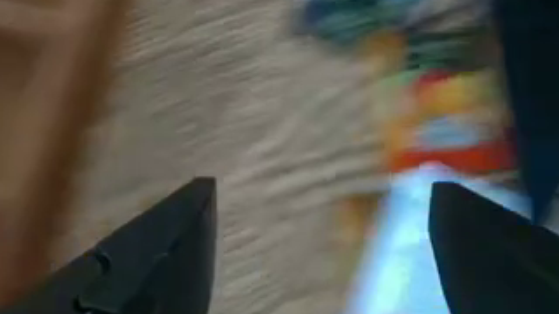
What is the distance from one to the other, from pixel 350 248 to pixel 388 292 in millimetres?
25

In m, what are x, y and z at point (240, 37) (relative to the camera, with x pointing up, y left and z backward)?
(0.063, 0.021, -0.294)

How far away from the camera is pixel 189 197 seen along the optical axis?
0.10 metres

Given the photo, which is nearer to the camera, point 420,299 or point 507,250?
point 507,250

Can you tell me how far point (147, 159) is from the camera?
276 mm

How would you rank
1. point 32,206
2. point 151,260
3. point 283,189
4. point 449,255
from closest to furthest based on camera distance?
point 151,260, point 449,255, point 32,206, point 283,189

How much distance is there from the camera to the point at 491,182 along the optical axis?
10.69 inches

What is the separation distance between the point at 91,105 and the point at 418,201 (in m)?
0.16

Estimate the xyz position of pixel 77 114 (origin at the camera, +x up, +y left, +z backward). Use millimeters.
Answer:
(20, 92, -258)

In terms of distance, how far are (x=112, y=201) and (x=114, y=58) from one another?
75 millimetres

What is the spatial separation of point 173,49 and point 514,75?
0.595 feet

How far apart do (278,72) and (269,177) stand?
0.06 metres

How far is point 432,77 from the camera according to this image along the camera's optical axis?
0.939 feet

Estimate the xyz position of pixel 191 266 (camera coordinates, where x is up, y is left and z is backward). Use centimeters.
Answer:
(-1.6, 1.3, -8.5)

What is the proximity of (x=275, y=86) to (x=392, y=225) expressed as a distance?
0.09 metres

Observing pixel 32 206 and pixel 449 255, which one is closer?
pixel 449 255

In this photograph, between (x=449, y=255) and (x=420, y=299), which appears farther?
(x=420, y=299)

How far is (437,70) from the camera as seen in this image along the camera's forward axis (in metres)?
0.29

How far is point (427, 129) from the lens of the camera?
0.28 m

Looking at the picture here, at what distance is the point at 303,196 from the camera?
27.1cm

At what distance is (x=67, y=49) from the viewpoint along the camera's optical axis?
23.8cm

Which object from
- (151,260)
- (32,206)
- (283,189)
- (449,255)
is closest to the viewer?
(151,260)

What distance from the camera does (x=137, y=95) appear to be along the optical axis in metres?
0.28
